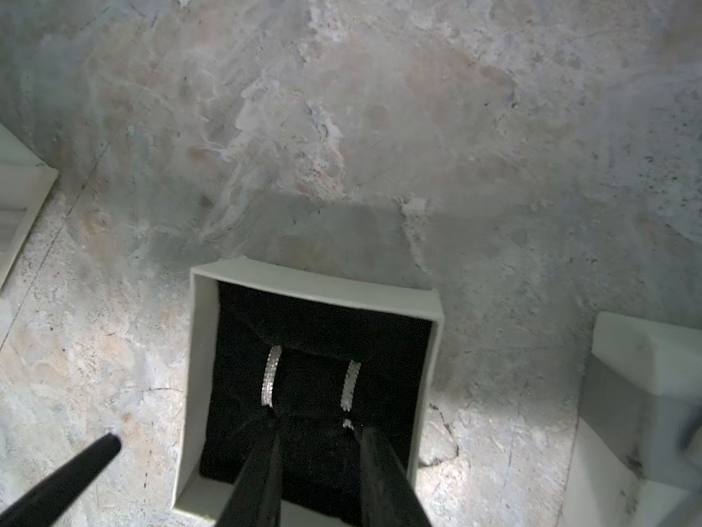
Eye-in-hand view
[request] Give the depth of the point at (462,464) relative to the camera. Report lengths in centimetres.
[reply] Around 13.7 centimetres.
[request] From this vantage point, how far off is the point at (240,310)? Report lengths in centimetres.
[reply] Around 13.2 centimetres.
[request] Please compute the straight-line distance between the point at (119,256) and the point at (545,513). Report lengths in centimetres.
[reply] Around 17.9 centimetres.
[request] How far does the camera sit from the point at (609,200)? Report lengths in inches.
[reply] Around 4.8 inches.
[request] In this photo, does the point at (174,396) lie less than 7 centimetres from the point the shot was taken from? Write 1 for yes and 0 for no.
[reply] 0
